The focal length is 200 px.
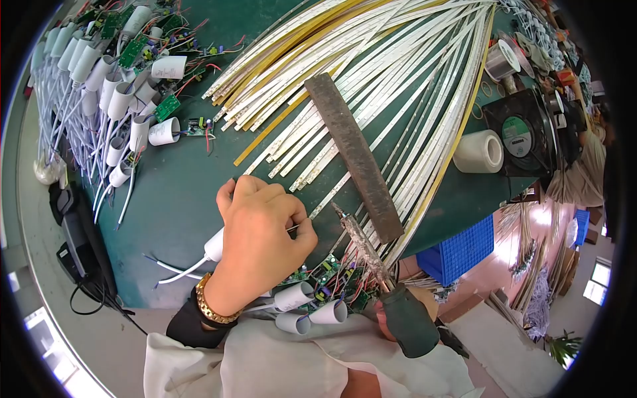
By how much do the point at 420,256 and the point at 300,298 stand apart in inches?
39.11

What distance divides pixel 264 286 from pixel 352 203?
13.5cm

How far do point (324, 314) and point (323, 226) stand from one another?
105 mm

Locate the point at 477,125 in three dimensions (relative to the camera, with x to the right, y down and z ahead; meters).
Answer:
(0.264, -0.105, 0.224)

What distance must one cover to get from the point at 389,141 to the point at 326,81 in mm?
103

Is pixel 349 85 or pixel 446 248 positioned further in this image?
pixel 446 248

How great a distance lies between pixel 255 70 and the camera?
20.9 centimetres

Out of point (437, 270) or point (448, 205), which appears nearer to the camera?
point (448, 205)

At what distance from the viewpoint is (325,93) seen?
8.15 inches

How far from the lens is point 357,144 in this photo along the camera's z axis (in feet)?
0.690

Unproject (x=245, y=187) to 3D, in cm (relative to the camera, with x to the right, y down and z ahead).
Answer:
(-6.4, -0.5, 19.9)

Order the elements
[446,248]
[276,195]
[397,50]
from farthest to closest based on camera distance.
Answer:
1. [446,248]
2. [397,50]
3. [276,195]

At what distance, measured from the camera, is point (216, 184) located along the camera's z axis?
0.761 feet

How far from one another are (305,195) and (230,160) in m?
0.099

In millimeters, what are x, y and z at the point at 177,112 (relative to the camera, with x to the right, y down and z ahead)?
(-183, -112, 225)

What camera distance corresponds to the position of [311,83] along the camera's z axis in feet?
0.680

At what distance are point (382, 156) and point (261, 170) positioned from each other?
0.143m

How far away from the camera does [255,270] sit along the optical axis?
161 millimetres

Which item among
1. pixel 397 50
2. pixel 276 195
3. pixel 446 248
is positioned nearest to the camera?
pixel 276 195

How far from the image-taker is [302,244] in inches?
7.68

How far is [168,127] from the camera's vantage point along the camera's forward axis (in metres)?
0.199

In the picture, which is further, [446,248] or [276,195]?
[446,248]

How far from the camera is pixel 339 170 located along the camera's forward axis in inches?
9.16
